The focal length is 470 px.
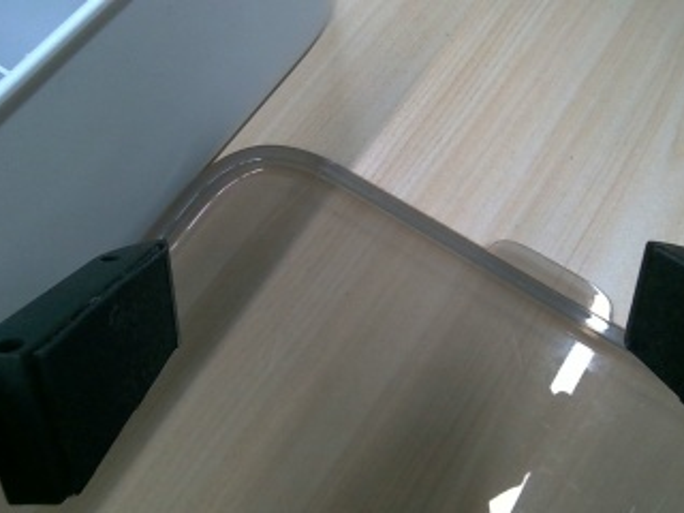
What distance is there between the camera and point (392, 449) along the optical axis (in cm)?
13.6

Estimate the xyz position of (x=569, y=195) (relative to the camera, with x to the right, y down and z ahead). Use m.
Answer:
(0.081, -0.022, 0.159)

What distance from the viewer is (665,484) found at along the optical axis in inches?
5.02

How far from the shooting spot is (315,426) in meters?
0.140

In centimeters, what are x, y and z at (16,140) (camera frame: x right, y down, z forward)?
(-6.5, -2.3, 9.7)

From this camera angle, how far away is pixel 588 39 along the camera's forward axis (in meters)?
0.181

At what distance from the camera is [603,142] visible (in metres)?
0.165

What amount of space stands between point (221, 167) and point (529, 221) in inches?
4.31

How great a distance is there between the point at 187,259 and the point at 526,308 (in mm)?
114

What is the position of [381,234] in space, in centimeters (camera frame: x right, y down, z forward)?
(1.4, -0.8, 15.9)

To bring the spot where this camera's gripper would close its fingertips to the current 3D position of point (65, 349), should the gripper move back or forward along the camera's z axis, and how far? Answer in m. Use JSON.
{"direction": "back", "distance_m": 0.049}

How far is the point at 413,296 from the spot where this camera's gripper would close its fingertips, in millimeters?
42

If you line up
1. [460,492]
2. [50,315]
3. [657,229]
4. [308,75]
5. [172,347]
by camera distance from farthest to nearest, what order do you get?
[308,75], [657,229], [460,492], [172,347], [50,315]

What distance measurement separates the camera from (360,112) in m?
0.175

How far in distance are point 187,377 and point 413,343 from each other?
0.235ft

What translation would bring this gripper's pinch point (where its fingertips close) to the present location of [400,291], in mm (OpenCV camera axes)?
(3, 10, 41)

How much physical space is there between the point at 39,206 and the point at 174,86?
46 millimetres

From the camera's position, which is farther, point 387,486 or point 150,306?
point 387,486

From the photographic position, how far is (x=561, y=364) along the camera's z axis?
0.461 feet

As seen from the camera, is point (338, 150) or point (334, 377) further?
point (338, 150)

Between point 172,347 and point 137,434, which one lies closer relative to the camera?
point 172,347

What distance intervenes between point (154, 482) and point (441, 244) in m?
0.114

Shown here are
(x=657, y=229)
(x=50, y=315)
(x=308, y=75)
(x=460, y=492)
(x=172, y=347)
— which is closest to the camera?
(x=50, y=315)

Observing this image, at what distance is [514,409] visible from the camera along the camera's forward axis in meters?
0.137

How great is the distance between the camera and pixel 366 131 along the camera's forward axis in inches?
6.79

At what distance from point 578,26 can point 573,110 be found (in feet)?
0.136

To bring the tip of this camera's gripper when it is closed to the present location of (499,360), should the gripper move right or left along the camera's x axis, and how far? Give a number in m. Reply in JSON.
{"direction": "right", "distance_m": 0.033}
